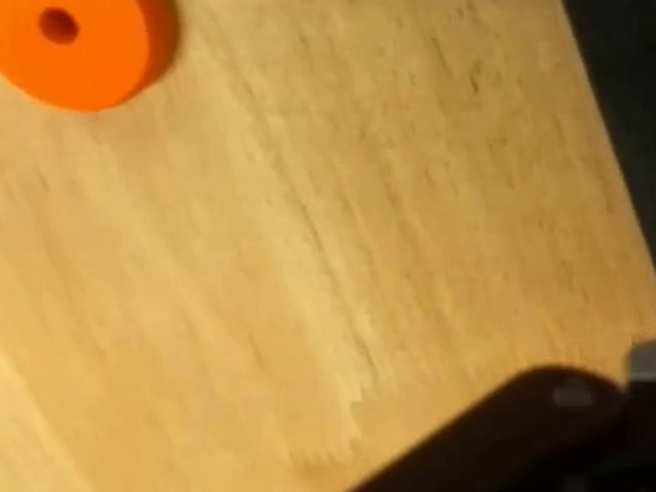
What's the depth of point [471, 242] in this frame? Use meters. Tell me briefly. Measured from the camera, point [471, 242] is 0.25 meters away.
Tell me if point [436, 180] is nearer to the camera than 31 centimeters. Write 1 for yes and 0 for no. 1
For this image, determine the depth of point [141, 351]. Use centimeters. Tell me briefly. In this image, the depth of point [141, 351] is roughly 29 centimeters.
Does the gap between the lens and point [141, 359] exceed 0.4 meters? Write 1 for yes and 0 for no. 0
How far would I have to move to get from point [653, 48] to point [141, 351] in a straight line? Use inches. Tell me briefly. Point [653, 48] and point [141, 351] are 7 inches apart.
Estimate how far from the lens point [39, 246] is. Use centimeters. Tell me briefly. The depth of point [39, 246] is 28 centimeters.
